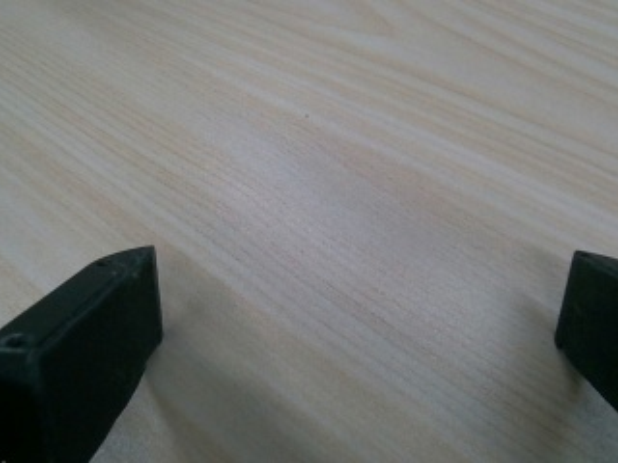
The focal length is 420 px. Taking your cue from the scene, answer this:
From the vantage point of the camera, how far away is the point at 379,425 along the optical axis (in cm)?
8.9

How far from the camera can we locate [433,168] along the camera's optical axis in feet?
0.391

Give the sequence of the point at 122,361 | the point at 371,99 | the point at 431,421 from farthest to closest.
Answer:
the point at 371,99 > the point at 431,421 > the point at 122,361

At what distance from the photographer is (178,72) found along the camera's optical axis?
0.138 m

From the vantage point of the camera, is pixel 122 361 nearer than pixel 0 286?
Yes

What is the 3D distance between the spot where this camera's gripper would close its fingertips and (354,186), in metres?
0.020

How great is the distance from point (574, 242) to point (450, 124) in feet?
0.157

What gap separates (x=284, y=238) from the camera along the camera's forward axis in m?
0.110

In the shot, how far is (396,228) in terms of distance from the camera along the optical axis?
4.36 inches

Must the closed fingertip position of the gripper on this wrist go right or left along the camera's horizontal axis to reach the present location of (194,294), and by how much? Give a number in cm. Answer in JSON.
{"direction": "left", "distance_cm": 3.9}

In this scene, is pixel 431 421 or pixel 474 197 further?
pixel 474 197

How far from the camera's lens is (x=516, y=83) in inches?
5.26

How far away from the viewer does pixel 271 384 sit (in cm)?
9.4

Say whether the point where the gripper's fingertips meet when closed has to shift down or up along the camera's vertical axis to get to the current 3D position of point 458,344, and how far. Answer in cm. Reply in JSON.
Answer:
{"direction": "down", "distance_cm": 2.0}

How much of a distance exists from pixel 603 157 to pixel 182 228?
0.121 metres

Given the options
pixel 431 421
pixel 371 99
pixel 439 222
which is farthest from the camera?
pixel 371 99

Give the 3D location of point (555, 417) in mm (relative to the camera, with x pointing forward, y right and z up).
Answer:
(89, 53, -40)

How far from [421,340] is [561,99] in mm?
92

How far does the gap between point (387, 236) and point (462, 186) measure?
27mm

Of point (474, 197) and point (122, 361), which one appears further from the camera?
point (474, 197)

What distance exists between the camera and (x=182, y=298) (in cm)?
10.3

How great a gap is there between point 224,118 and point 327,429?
9.1cm

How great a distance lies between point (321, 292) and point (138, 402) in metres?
0.048

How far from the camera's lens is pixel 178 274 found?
106mm

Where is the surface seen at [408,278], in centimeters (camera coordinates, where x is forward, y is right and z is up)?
(10.4, 2.5, -1.2)

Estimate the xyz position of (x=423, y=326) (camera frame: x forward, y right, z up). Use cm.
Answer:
(9.9, 2.7, -2.3)

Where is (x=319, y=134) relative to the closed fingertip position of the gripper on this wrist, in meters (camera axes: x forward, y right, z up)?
(0.013, -0.008, 0.036)
